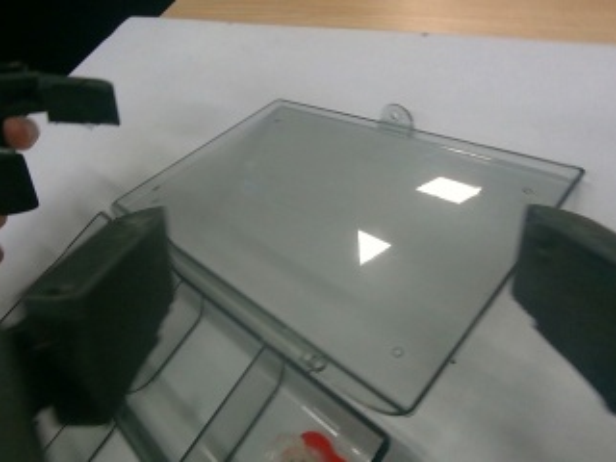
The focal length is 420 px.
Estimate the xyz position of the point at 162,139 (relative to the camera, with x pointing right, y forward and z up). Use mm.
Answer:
(-110, 317, 69)

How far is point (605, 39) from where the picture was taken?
0.23 metres

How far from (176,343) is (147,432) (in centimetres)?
4.0

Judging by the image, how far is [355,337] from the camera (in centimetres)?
17.1

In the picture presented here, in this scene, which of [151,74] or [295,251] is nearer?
[295,251]

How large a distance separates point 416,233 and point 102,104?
17.8cm

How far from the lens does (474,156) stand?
7.65 inches

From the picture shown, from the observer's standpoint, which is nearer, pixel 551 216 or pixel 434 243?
pixel 551 216

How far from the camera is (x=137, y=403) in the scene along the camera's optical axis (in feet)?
0.65

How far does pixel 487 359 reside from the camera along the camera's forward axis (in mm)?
146

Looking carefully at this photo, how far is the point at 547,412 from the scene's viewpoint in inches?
5.16

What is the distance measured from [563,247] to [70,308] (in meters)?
0.08

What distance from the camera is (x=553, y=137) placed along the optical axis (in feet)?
0.60

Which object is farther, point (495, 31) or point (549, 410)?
point (495, 31)

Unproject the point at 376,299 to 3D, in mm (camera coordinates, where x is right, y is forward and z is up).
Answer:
(29, 176, -29)

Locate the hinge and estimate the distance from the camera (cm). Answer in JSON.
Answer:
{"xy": [314, 362], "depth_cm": 12.3}

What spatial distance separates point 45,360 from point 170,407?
141 mm

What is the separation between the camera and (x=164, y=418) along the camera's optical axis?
0.19 m
